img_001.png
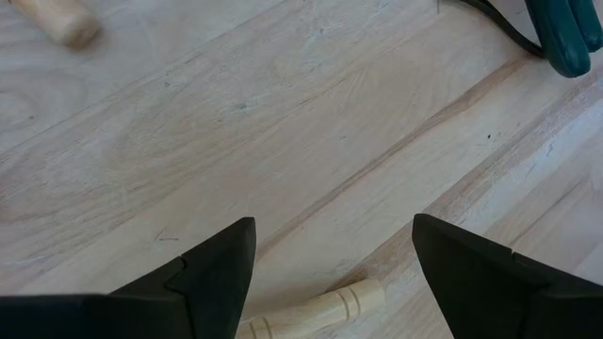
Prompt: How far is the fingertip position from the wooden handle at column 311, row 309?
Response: 6.8 cm in a straight line.

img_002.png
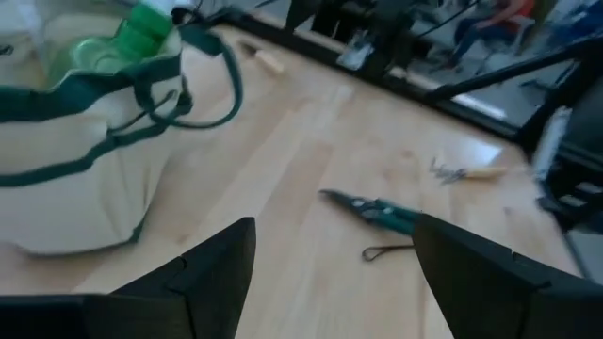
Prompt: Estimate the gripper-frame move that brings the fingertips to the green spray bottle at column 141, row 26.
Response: It's 14.3 cm to the left, 8.3 cm up and 17.5 cm forward.

